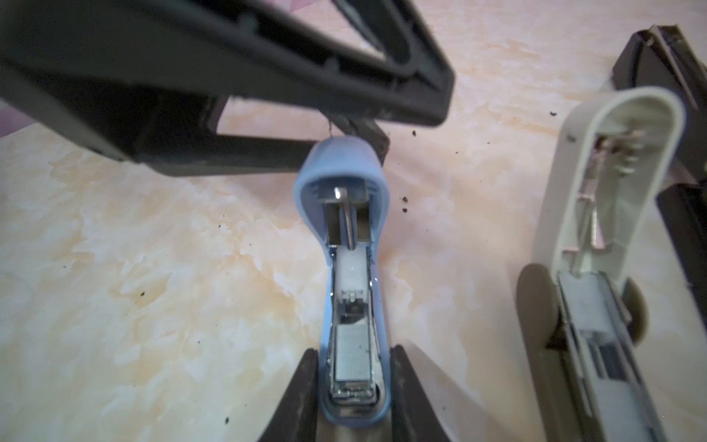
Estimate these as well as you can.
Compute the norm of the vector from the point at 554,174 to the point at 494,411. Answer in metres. About 0.079 m.
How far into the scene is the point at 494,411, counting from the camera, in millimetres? About 85 mm.
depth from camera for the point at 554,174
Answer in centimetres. About 8.4 cm.
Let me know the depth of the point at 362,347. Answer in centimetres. About 8.7 cm.
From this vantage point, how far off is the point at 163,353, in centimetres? About 11.3 cm.
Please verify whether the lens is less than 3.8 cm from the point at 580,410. No.
